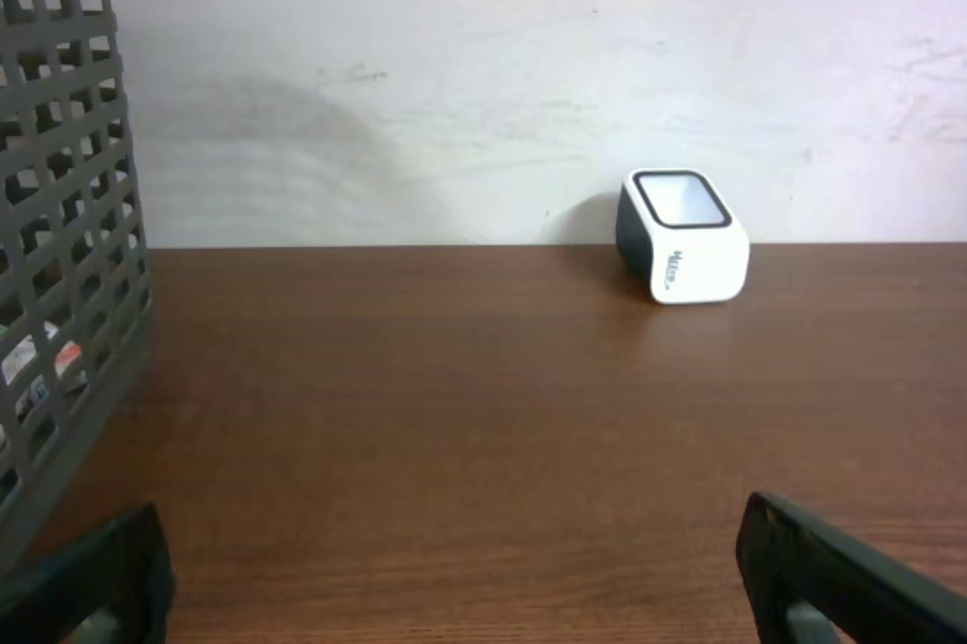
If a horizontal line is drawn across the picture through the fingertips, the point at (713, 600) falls below it.
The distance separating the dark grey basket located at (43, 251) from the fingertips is 0.28 m.
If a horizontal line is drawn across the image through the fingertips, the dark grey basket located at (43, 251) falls above it.
